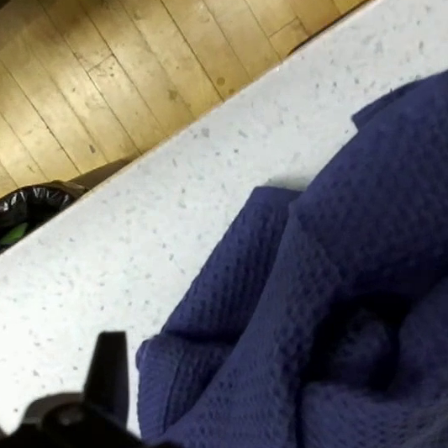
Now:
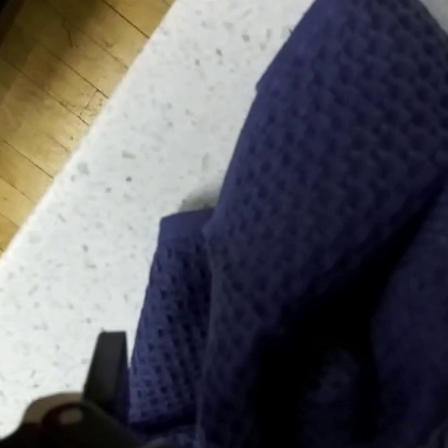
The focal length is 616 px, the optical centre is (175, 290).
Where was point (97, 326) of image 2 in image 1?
[169, 252]
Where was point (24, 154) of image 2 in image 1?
[24, 90]
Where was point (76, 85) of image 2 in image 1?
[94, 43]
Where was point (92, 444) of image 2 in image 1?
on the gripper
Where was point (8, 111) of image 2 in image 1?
[22, 44]
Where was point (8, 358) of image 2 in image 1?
[89, 257]
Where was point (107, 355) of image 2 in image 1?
on the gripper
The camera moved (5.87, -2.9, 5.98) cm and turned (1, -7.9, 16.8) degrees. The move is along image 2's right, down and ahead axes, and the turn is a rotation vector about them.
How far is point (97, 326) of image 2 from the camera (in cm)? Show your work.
Same point in image 1: (169, 252)
Lens distortion: small
With the camera's turn undone = (169, 252) rotated by (-1, 7.9, -16.8) degrees = (244, 253)
Shift in x = 244 − 97 = 147 px
Pixels from centre = 244 − 175 = 69 px
Depth = (focal length × move right − pixels from centre × move ahead) / shift = (616 × 5.87 − 69 × 5.98) / 147 = (3615.92 − 412.62) / 147 = 3203.3 / 147 = 21.8 cm
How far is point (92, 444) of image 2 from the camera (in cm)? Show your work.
Same point in image 1: it moves with the camera, so can't triangulate
Depth ≈ 10.8 cm
